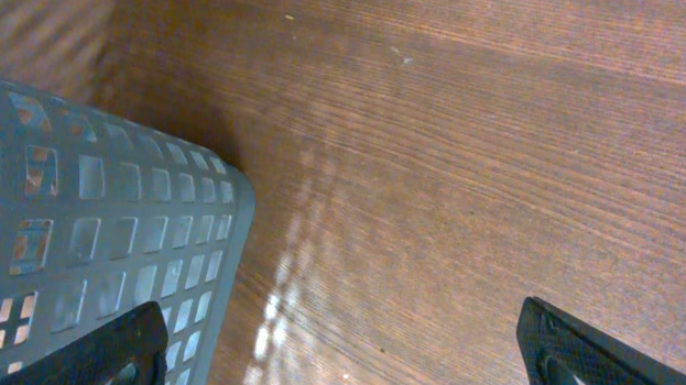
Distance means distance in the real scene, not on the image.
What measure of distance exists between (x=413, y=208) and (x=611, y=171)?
13.4 centimetres

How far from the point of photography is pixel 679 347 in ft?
0.693

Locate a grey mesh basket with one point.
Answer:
(101, 237)

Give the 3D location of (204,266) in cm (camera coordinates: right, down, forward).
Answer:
(-11.3, 6.0, 29.0)

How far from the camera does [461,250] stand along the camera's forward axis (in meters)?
0.267

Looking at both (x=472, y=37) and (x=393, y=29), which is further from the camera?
(x=393, y=29)

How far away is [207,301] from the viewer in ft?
1.022

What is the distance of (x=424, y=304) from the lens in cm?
27.6

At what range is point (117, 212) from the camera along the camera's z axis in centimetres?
19.6

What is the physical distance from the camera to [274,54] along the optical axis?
0.351 m

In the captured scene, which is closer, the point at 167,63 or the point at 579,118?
the point at 579,118

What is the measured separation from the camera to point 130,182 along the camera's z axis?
0.202 m

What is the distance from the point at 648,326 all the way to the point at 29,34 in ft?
2.674

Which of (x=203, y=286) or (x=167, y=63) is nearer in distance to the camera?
(x=203, y=286)

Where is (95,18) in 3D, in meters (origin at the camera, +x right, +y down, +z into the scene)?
(-0.333, -0.235, 0.478)

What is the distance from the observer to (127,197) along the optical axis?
0.660 ft

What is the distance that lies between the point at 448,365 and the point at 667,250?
161 millimetres
